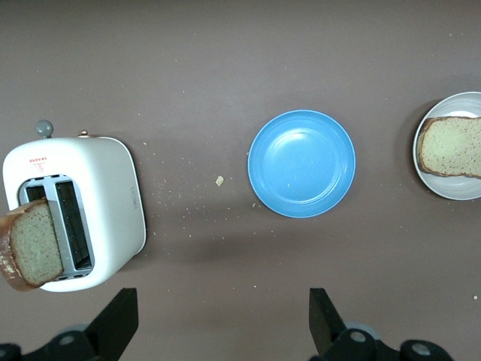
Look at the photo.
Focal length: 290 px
Want the toaster closer to the image centre? Push it from which side, right or left? Left.
During a right-to-left gripper sweep in the camera's view, is the toaster reached before or after the gripper's present spot? After.
